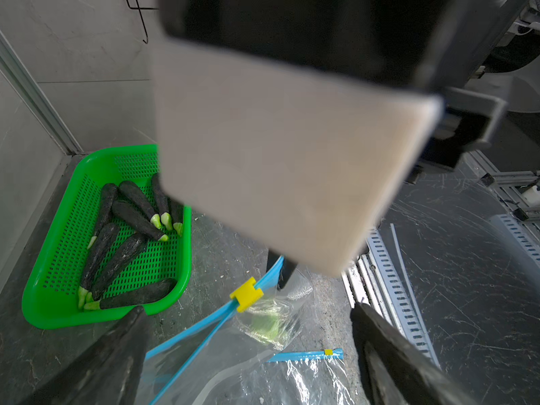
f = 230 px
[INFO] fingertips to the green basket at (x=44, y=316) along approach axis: 0.17 metres
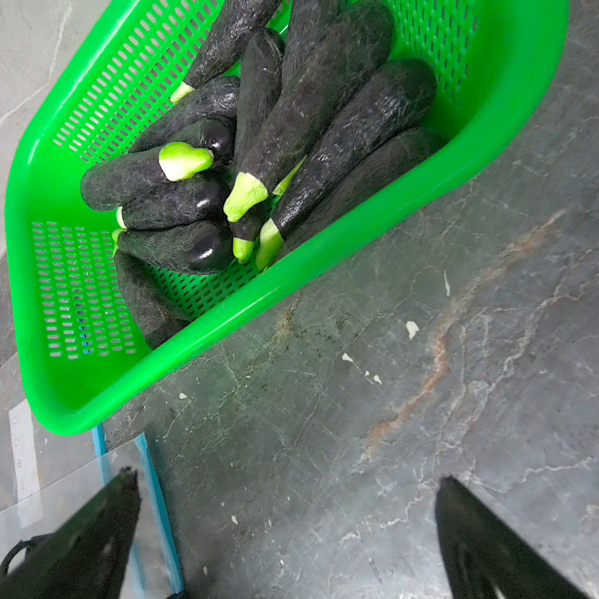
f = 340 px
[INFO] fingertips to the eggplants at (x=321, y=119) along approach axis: 0.17 metres
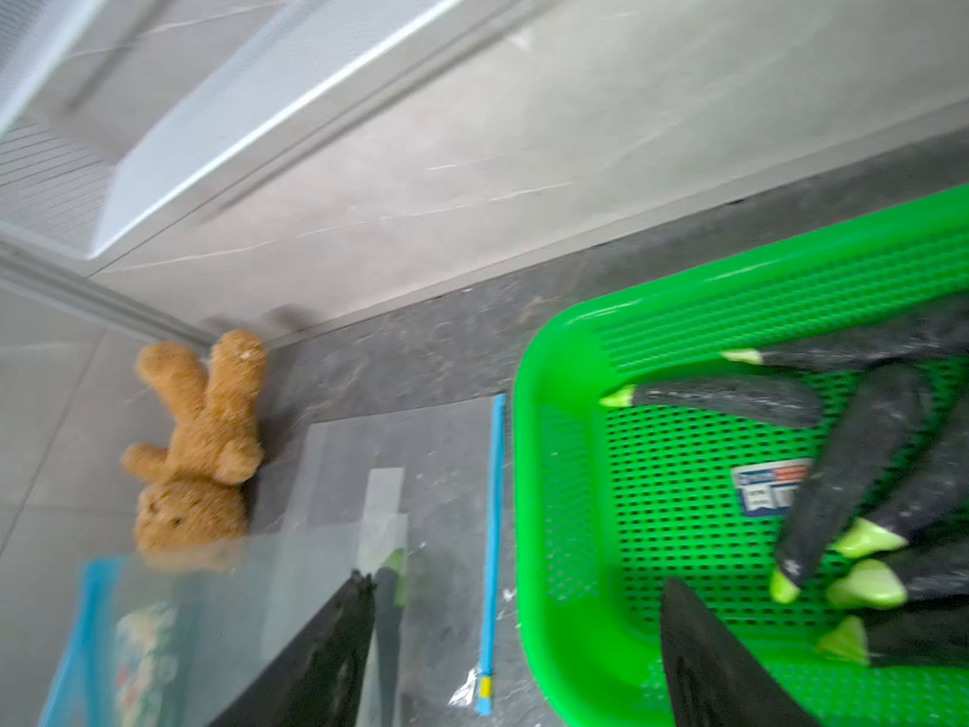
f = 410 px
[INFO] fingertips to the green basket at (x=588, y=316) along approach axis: 0.24 metres
